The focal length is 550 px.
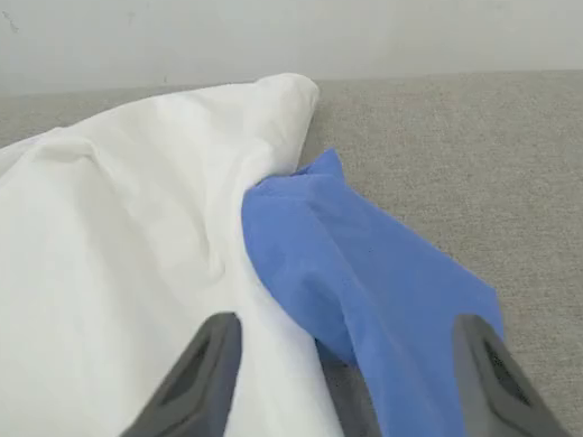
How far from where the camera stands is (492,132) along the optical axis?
1.107 ft

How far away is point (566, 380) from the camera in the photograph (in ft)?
0.672

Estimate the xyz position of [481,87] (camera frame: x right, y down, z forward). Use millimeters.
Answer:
(138, -94, 396)

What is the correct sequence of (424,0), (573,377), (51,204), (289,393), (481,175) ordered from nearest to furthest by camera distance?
(289,393) → (573,377) → (51,204) → (481,175) → (424,0)

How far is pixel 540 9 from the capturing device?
0.503 m

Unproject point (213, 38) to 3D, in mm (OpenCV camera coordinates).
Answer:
(-71, -165, 533)

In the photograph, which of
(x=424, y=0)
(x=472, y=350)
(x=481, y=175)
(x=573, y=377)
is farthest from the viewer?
(x=424, y=0)

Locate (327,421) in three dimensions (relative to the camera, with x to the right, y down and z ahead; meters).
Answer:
(0.012, 0.066, 0.175)

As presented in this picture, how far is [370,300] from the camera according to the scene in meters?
0.174

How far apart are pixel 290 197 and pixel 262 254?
2.6 centimetres

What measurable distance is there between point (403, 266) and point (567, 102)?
0.809 ft

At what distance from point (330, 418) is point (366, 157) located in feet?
0.584

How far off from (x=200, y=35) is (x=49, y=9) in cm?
13.0

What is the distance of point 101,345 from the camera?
0.194 meters

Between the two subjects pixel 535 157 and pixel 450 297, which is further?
pixel 535 157

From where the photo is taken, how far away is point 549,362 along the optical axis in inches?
8.31

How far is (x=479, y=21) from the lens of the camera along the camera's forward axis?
51.4cm

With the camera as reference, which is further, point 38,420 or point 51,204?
point 51,204

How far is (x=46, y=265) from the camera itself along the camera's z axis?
8.67 inches

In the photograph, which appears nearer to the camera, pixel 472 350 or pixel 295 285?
pixel 472 350

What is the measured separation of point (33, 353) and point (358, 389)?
4.72 inches

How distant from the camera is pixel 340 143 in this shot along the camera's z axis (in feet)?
1.094

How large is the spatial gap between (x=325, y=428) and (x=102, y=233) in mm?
117
